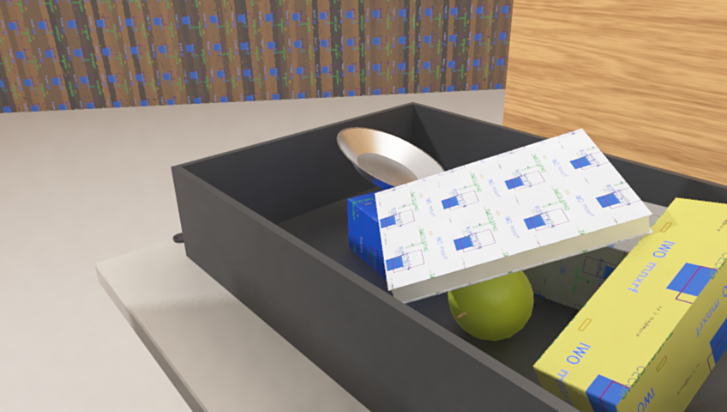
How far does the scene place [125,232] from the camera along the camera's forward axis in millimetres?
2181

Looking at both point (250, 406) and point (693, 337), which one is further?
point (250, 406)

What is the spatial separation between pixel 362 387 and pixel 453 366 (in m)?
0.126

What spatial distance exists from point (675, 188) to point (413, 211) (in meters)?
0.301

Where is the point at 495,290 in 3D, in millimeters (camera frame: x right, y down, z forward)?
(119, 76, 515)

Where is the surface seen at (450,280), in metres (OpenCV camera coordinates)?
(0.072, 0.061, 0.476)

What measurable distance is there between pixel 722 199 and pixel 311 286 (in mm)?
432

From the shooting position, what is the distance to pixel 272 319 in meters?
0.579

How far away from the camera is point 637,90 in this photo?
92.6 cm

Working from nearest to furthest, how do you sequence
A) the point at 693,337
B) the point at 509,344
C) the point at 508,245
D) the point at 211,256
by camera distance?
the point at 693,337 → the point at 508,245 → the point at 509,344 → the point at 211,256

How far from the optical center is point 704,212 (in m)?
0.452

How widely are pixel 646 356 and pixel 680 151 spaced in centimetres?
64.4

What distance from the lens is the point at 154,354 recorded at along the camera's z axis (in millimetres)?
580

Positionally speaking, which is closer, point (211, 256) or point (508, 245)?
point (508, 245)

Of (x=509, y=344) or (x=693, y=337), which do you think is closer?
(x=693, y=337)

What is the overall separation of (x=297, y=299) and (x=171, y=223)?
6.060ft

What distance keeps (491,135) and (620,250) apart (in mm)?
307

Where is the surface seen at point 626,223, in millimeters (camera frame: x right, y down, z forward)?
(207, 14, 454)

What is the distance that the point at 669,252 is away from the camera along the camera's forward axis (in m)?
0.433

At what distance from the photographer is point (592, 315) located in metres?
0.418

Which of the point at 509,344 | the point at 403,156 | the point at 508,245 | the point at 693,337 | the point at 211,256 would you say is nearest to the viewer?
the point at 693,337

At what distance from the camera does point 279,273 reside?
1.753 ft

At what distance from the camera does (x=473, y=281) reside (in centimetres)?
47.8
